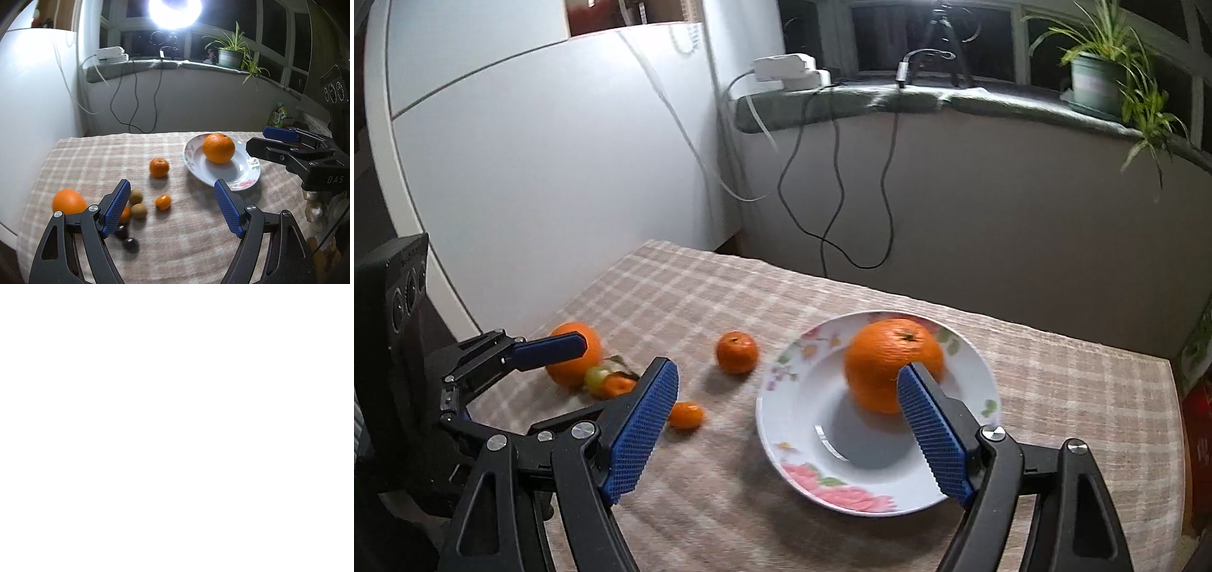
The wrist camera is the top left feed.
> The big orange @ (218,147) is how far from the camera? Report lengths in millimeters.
Depth: 264 mm.
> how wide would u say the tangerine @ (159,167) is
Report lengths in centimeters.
Approximately 3.8 cm.
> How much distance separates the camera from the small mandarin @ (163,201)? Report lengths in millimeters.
It's 200 mm away.
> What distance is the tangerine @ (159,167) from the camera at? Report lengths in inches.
Close to 9.7 in.
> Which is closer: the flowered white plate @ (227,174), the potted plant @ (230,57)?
Should be the flowered white plate.
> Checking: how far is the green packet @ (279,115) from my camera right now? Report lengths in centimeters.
68.3 cm, roughly.
